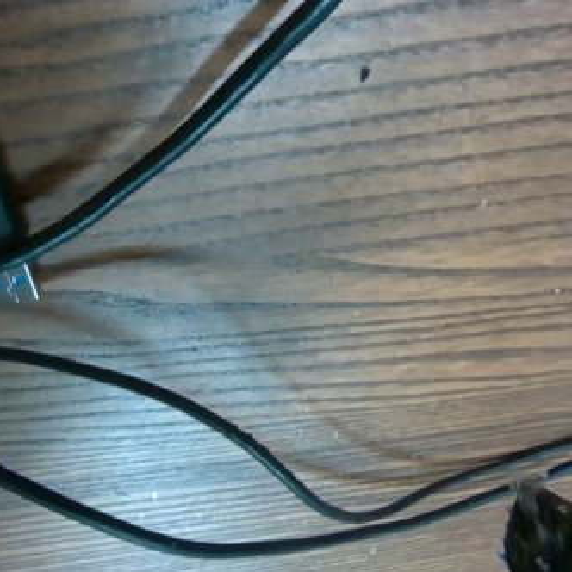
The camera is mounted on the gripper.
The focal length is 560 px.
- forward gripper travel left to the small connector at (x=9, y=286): 2.2 in
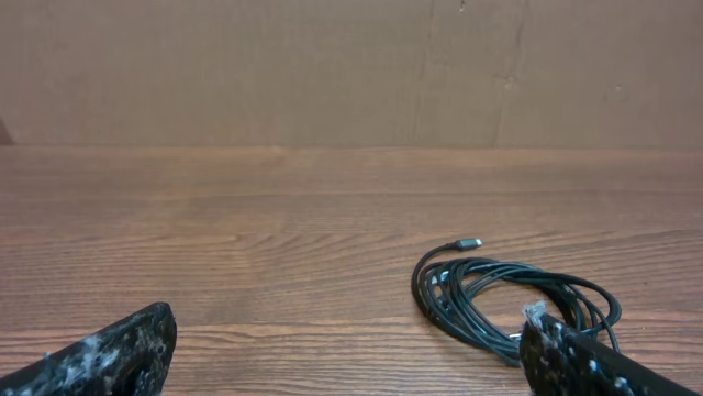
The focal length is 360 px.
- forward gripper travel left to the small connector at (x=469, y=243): 9.8 in
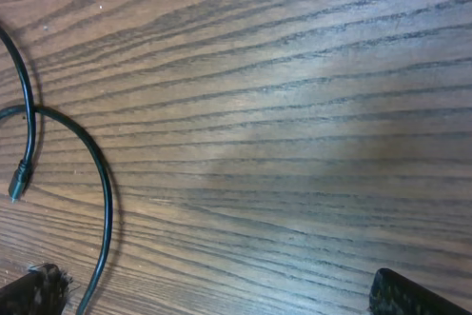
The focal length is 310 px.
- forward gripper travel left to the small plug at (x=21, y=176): 4.9 in
